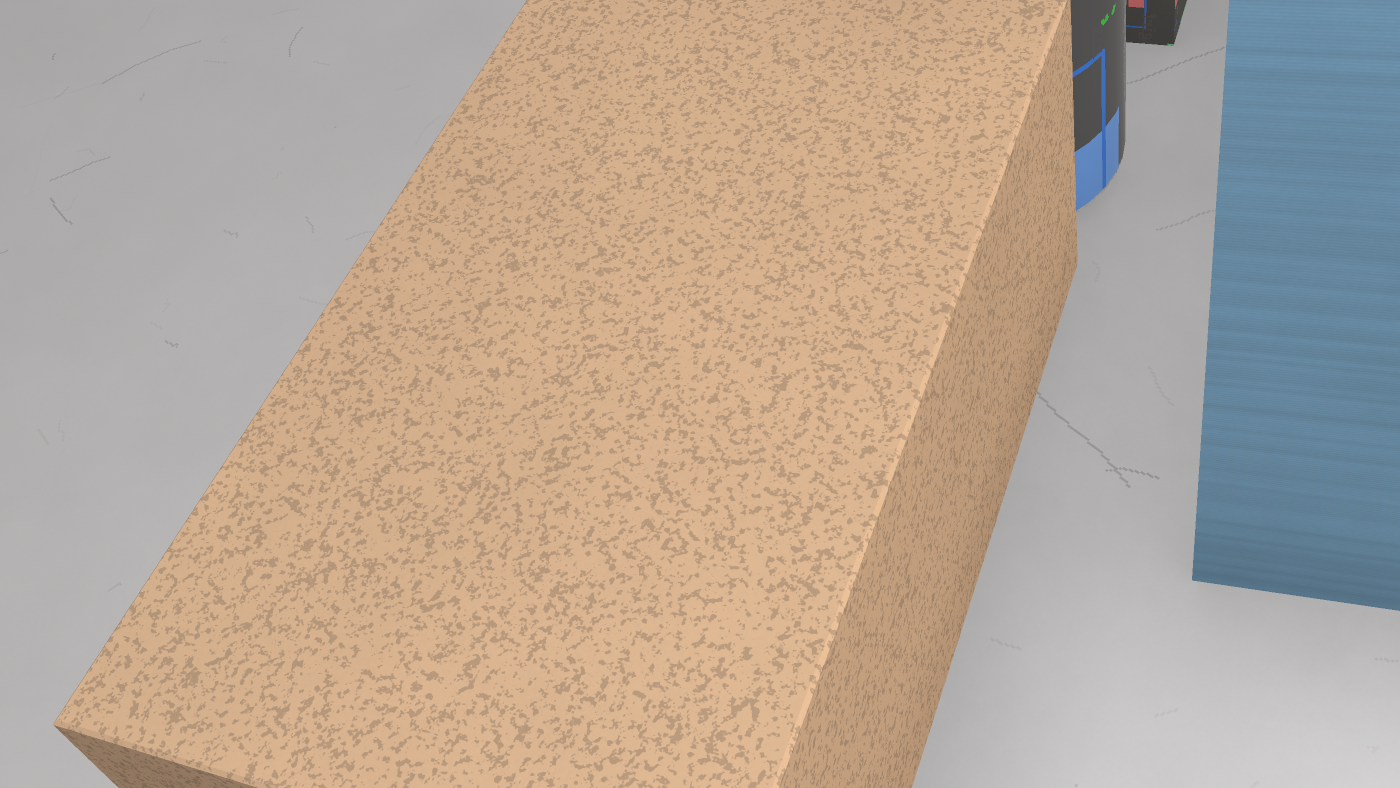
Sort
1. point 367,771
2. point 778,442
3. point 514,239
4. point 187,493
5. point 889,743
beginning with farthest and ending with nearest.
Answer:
point 187,493 > point 514,239 > point 889,743 > point 778,442 > point 367,771

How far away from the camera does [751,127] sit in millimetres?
351

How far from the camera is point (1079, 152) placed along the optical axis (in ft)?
1.37

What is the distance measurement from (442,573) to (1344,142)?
168 millimetres

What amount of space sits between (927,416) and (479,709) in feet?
0.32

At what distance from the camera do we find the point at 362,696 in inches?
10.93

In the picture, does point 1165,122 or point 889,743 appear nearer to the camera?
point 889,743

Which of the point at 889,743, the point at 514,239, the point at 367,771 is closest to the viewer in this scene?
the point at 367,771

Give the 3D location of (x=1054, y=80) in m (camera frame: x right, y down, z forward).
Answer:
(0.079, -0.070, 0.360)

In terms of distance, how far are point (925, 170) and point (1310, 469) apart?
0.317ft

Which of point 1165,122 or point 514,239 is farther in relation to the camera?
point 1165,122

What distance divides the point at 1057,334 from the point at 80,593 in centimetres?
26.2

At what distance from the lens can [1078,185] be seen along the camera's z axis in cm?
42.7

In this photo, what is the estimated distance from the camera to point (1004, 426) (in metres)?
0.37

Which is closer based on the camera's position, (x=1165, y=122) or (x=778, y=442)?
(x=778, y=442)

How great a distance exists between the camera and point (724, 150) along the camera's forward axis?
0.35 metres

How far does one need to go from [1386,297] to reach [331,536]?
0.632 ft

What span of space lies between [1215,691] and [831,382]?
0.12 metres

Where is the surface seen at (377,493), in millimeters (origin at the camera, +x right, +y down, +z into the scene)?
(-61, 19, 306)

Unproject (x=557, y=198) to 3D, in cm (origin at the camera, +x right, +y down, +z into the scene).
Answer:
(-3.1, -4.2, 34.9)

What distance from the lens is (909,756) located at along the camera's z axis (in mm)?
336

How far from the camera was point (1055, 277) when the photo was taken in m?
0.40

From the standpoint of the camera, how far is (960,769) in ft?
1.13
